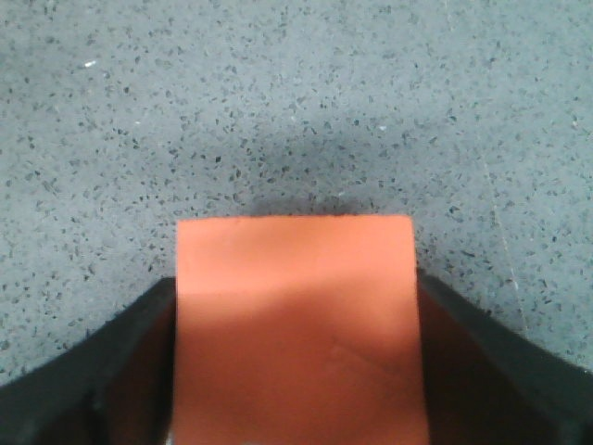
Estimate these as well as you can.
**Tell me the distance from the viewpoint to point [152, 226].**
About 0.168 metres.

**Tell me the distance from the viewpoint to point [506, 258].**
About 0.179 metres.

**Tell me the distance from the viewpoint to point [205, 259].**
About 0.107 metres.

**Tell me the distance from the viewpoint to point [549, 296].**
About 0.177 metres.

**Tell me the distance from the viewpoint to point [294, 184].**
About 0.178 metres.

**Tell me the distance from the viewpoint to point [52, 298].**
About 0.158 metres.

